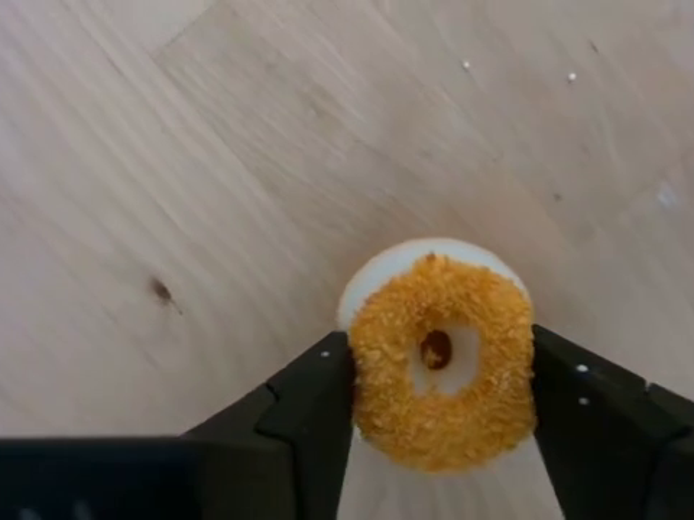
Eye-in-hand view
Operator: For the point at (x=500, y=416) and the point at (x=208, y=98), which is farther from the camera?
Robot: the point at (x=208, y=98)
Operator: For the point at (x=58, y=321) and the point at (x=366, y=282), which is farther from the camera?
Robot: the point at (x=58, y=321)
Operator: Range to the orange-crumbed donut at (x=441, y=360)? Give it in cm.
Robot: 9.9 centimetres
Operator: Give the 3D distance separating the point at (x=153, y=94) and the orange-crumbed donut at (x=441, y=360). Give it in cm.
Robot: 9.0 centimetres
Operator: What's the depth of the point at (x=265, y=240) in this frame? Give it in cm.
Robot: 11.5 centimetres
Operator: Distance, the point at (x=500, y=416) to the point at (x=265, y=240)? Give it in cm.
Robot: 6.6 centimetres
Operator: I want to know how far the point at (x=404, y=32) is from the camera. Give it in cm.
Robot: 10.8 centimetres
